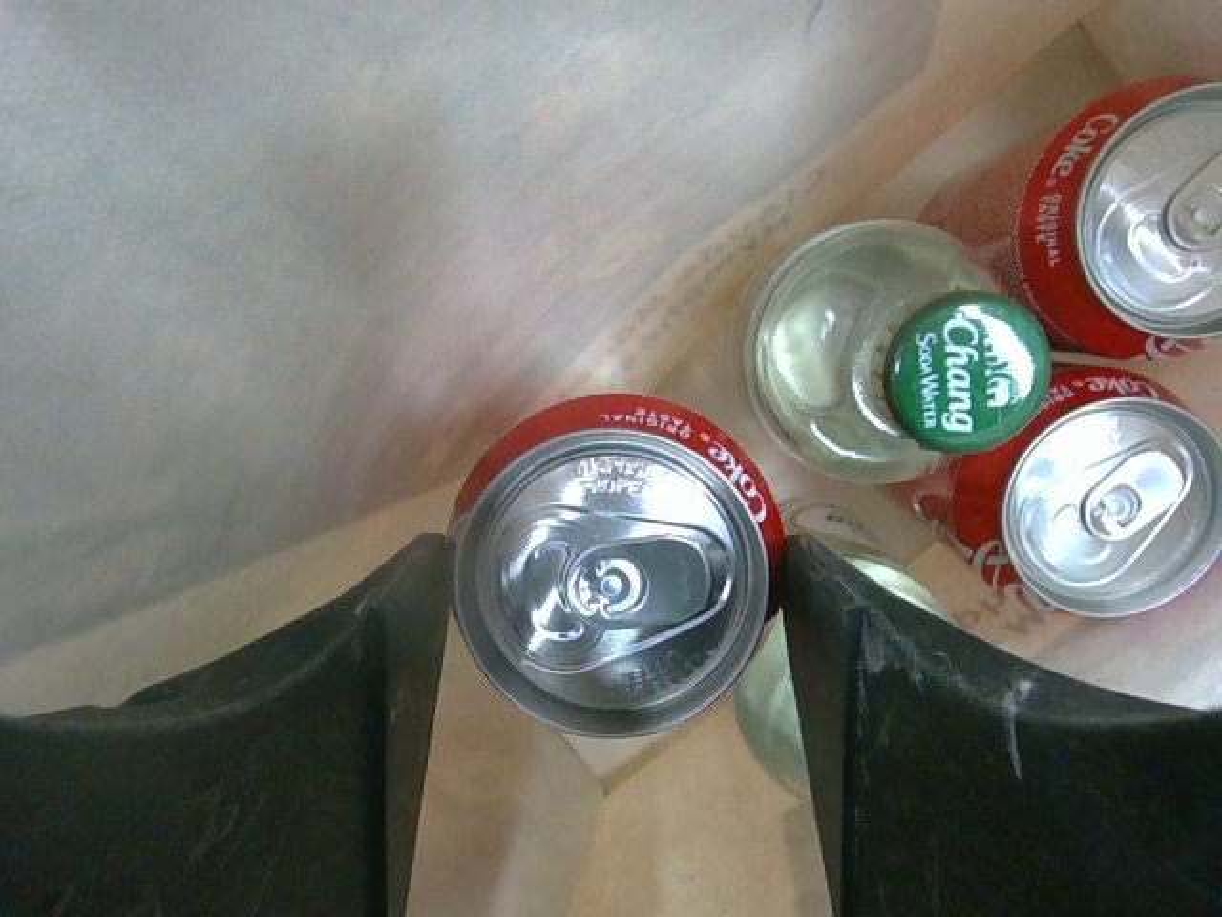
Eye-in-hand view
Check whether the width of the red cola can @ 617,533 is under 0.03 m.
A) No B) Yes
Answer: A
In the actual world, the green-capped bottle @ 888,358 is how far from the red-sided can @ 1096,218?
A) 0.172 m B) 0.122 m C) 0.062 m D) 0.087 m
Answer: D
